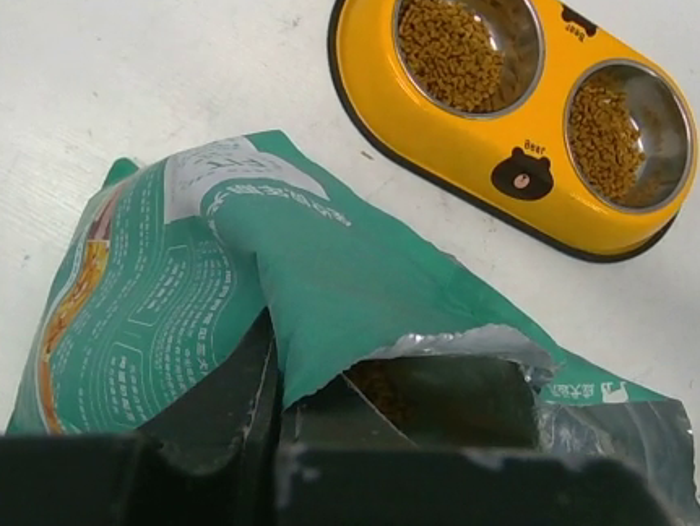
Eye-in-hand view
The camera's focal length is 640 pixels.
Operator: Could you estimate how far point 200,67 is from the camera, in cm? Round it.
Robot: Around 49 cm
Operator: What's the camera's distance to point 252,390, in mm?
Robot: Around 95 mm
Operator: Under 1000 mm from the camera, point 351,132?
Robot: Yes
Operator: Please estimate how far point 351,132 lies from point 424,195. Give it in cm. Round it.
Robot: Around 8 cm
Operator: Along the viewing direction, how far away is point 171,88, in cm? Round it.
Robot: Around 48 cm
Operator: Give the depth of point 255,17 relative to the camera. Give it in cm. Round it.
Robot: Around 51 cm
